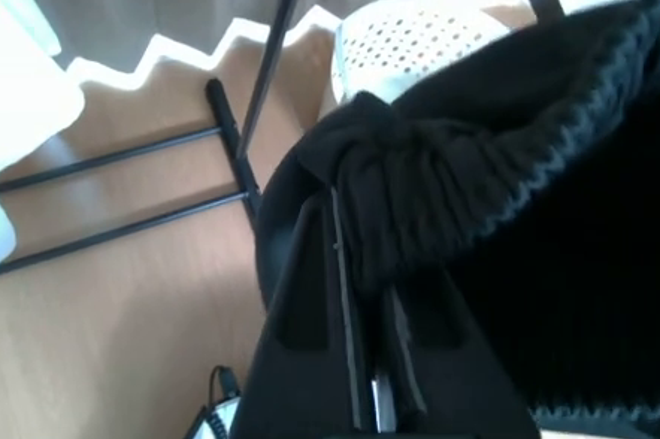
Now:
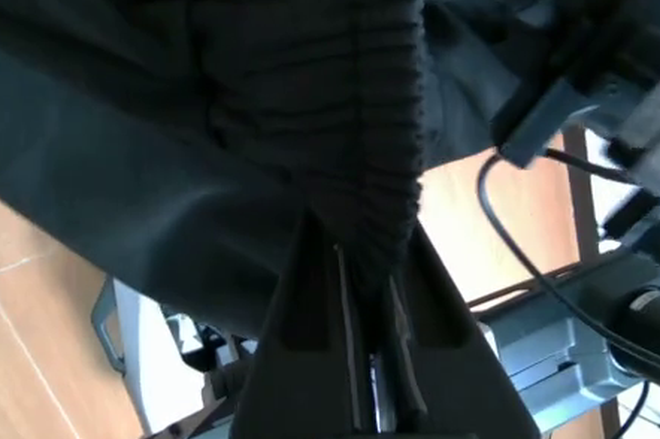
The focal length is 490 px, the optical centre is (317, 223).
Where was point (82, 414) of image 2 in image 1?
out of view
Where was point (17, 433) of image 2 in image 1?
out of view
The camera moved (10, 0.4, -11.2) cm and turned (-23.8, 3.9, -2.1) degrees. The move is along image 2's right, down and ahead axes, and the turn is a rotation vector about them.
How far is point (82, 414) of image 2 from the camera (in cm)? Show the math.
In image 1: out of view, so can't triangulate
Estimated depth ≈ 120.6 cm
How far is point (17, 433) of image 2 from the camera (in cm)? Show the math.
In image 1: out of view, so can't triangulate
Estimated depth ≈ 116.7 cm
